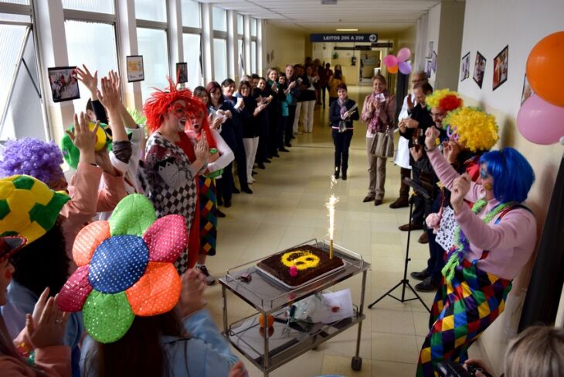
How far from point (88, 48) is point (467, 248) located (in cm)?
436

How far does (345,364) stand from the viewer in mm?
2969

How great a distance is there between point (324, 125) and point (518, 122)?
10.8m

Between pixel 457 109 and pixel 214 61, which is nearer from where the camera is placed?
pixel 457 109

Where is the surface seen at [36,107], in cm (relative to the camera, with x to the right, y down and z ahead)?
(-227, -75, 401)

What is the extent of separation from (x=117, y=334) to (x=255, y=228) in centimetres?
411

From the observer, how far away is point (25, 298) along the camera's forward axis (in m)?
1.62

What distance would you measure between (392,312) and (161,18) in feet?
18.2

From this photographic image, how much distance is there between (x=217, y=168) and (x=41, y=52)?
1.89 meters

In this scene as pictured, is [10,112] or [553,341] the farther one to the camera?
[10,112]

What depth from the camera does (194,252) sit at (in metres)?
3.38

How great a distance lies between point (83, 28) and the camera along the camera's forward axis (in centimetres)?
462

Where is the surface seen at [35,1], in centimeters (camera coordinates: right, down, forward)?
(-216, -163, 378)

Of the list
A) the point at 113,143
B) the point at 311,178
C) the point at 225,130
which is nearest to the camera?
the point at 113,143

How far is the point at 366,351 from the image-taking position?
3.10m

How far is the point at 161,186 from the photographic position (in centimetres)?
299

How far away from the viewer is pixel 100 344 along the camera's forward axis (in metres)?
1.22

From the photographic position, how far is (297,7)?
7.87m

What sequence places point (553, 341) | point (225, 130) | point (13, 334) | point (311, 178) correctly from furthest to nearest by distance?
point (311, 178) > point (225, 130) > point (13, 334) > point (553, 341)

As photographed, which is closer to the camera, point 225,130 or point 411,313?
point 411,313

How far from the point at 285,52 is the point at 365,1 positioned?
934 centimetres

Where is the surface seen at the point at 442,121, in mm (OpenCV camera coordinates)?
(1423, -590, 3840)

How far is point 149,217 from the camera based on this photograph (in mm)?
1401
